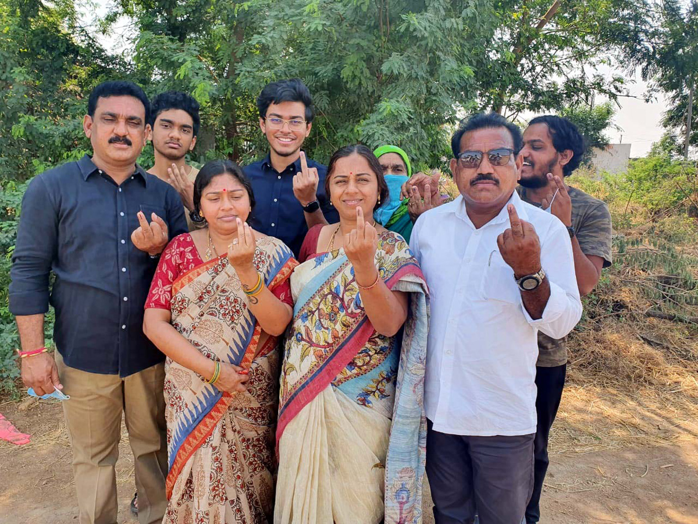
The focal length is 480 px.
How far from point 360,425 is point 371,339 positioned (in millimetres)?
353

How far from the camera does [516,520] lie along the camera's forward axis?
73.2 inches

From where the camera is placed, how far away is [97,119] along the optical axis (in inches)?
88.5

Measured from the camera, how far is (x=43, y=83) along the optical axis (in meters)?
6.51

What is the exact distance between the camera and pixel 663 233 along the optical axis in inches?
285

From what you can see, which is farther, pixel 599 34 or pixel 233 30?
pixel 599 34

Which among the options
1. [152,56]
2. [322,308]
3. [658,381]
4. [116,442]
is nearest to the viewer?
[322,308]

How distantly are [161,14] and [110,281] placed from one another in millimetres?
5982

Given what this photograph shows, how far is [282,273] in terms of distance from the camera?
2.16 m

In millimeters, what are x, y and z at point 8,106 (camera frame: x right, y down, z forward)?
(-4301, -1965, 6020)

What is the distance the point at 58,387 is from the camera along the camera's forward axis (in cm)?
225

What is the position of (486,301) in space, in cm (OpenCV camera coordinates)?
(52, 15, 180)

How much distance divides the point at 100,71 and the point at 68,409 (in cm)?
623

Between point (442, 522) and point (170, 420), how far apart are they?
4.26ft

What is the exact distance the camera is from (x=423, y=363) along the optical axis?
1882mm

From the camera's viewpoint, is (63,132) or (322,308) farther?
(63,132)

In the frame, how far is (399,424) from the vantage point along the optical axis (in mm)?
1880

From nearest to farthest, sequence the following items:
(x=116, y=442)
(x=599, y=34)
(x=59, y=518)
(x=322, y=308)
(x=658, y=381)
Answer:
(x=322, y=308)
(x=116, y=442)
(x=59, y=518)
(x=658, y=381)
(x=599, y=34)

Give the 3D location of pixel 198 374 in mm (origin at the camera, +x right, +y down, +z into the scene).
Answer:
(-662, 493, 2098)

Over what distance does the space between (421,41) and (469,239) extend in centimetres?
437

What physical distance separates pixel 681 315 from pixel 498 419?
5.38 metres

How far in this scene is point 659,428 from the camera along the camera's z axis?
4219 millimetres

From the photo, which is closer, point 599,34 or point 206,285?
point 206,285
